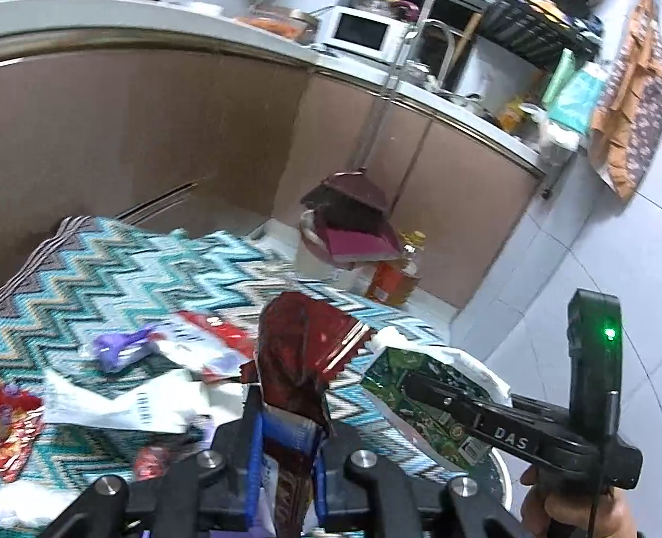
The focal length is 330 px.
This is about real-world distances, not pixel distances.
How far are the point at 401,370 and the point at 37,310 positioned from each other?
36.8cm

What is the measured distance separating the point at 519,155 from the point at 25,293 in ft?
4.35

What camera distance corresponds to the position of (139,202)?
0.55 meters

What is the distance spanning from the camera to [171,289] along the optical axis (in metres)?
0.35

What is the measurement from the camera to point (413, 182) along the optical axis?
1162mm

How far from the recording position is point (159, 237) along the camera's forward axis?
0.41 metres

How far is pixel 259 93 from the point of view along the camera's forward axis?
0.80 meters

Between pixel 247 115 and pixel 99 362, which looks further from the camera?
pixel 247 115

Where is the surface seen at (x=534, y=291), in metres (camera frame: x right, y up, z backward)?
(0.719, -0.055, -1.011)

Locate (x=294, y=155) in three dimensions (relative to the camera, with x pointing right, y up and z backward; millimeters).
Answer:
(-132, 441, -1235)

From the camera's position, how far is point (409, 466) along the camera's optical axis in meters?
0.27

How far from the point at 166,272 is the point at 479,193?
1087 millimetres

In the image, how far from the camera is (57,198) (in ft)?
1.14

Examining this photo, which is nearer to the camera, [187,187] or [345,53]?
[187,187]

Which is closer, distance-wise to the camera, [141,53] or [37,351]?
[37,351]

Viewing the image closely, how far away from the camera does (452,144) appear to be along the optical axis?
1058 millimetres

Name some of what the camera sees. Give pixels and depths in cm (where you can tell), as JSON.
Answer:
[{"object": "zigzag rug", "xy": [129, 279], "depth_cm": 34.2}, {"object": "dark red snack wrapper", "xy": [297, 354]}, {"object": "purple wrapper", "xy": [119, 346], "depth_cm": 23.8}]

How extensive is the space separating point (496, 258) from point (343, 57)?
1.19 m
